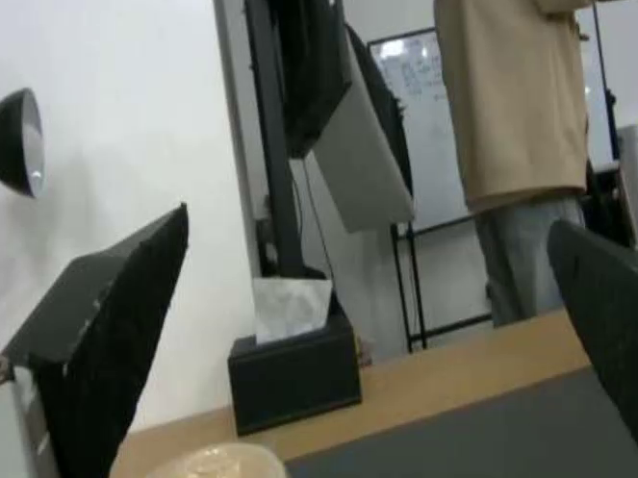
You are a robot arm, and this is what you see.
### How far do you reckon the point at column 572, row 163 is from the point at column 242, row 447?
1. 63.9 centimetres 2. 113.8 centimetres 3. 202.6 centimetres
2

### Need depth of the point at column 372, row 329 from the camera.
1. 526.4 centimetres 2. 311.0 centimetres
2

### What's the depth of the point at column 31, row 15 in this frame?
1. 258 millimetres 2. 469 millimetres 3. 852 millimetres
3

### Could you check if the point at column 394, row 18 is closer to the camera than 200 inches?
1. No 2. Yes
2

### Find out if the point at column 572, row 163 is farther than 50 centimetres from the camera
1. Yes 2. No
1

